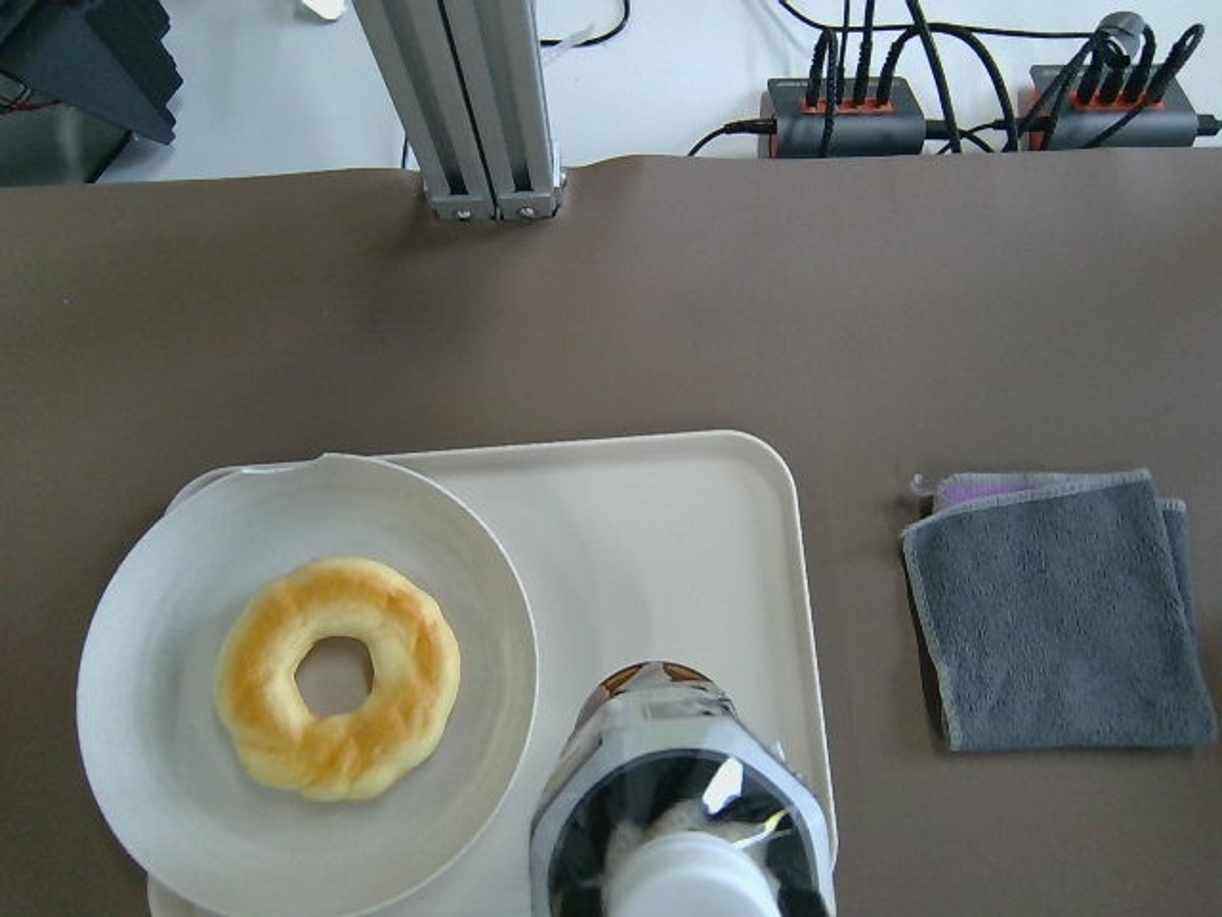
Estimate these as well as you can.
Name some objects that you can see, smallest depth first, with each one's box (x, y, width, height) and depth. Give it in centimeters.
- clear plastic bottle: [531, 661, 303, 256], 17.7 cm
- round bread ring: [214, 558, 246, 242], 38.1 cm
- white plate: [78, 457, 459, 460], 39.5 cm
- gray cloth: [903, 470, 315, 281], 41.7 cm
- white rectangular tray: [382, 432, 454, 485], 43.1 cm
- black USB hub: [758, 78, 168, 81], 55.6 cm

